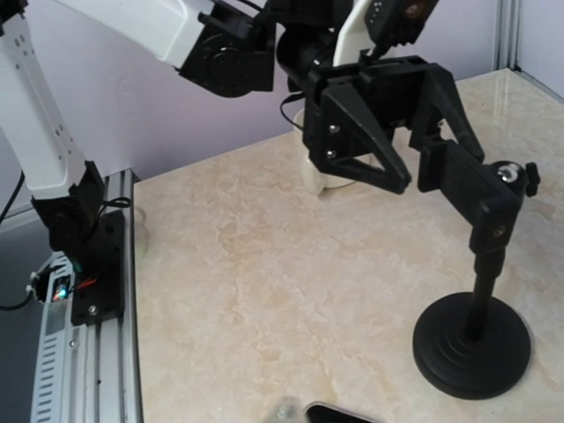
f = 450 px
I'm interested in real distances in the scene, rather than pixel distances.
distance from pixel (338, 295) to pixel (361, 214) is roughly 13 cm
Pixel (338, 295) appears at a camera distance of 48 cm.
Checking pixel (439, 18) against pixel (18, 313), the farther from the camera turns out to be pixel (439, 18).
As the crow flies, pixel (135, 150) to pixel (280, 88) is 27 cm.
The range offset of pixel (280, 88) beyond pixel (361, 214) is 18 cm.
The scene depth at pixel (367, 187) is 60 cm.
The distance from the camera to pixel (135, 150) comes out to 75 cm.
